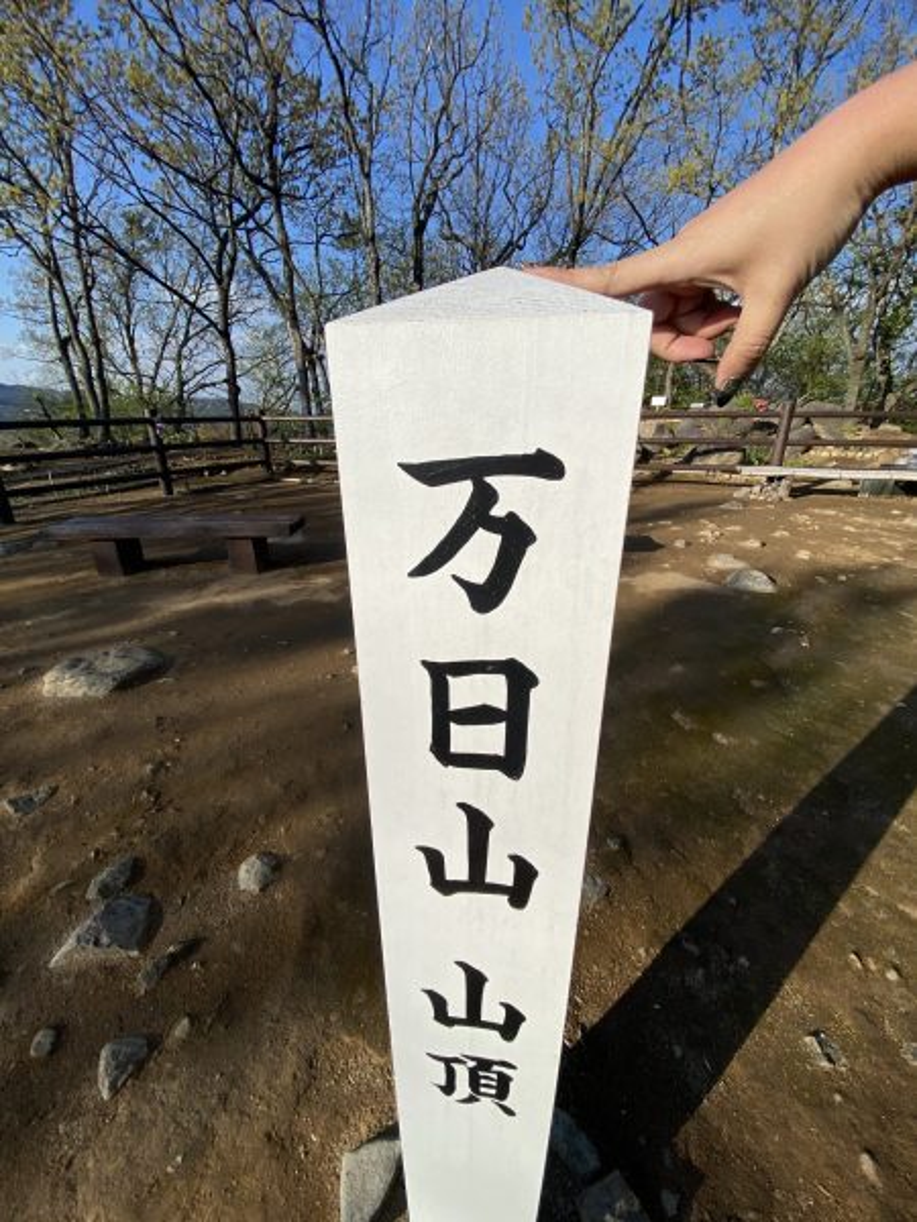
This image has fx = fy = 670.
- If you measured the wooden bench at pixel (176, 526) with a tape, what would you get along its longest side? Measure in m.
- Approx. 1.786 metres.
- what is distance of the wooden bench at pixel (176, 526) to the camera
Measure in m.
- Approx. 4.711 metres.
